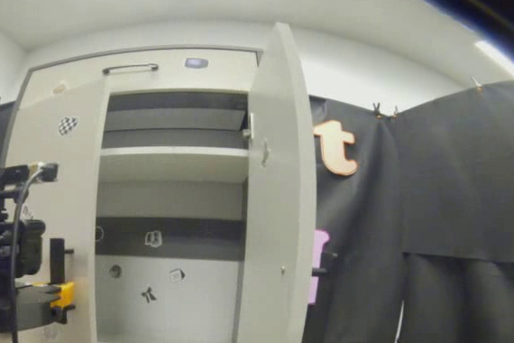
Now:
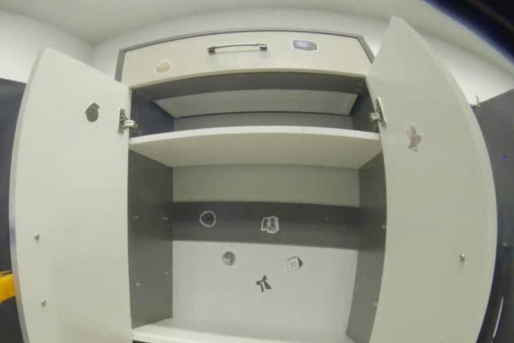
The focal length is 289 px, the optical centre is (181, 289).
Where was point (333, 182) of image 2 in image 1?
[216, 197]
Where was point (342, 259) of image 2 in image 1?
[223, 270]
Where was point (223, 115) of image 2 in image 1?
[117, 133]
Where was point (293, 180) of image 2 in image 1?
[176, 195]
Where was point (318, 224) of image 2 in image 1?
[199, 237]
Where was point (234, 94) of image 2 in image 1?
[125, 113]
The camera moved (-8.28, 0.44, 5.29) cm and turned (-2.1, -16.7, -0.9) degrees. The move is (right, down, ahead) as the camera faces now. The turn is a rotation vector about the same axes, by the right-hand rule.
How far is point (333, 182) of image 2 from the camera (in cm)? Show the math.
Same point in image 1: (216, 197)
Lens distortion: too large to triangulate
Depth ≈ 62.3 cm
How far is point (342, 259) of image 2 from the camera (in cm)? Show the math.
Same point in image 1: (223, 270)
Lens distortion: too large to triangulate
Depth ≈ 67.9 cm
